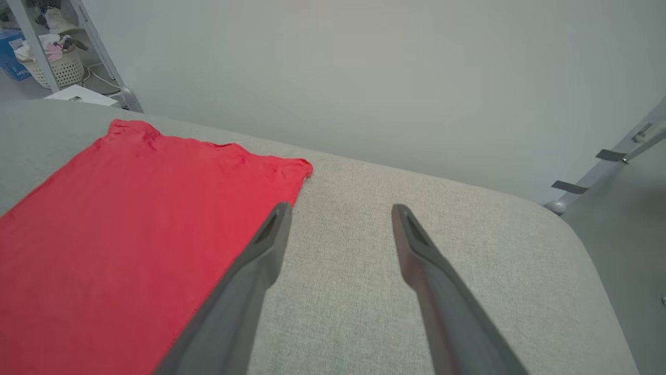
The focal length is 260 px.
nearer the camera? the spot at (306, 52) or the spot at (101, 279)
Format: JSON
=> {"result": "spot at (101, 279)"}
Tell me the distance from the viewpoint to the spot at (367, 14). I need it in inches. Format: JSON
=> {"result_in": 16.2}
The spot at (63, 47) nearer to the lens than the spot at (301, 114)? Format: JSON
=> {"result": false}
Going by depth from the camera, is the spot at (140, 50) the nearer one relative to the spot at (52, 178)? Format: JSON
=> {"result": false}
